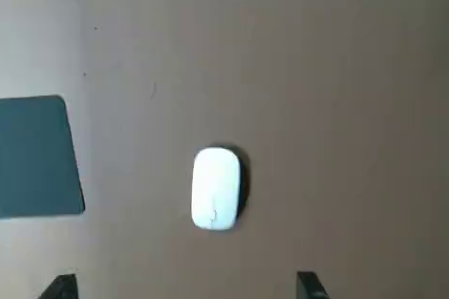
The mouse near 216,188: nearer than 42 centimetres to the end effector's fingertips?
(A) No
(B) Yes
(B)
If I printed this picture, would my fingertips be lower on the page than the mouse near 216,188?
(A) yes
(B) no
(A)
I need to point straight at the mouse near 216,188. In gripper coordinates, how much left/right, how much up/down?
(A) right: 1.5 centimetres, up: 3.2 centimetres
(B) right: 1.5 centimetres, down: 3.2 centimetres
(B)
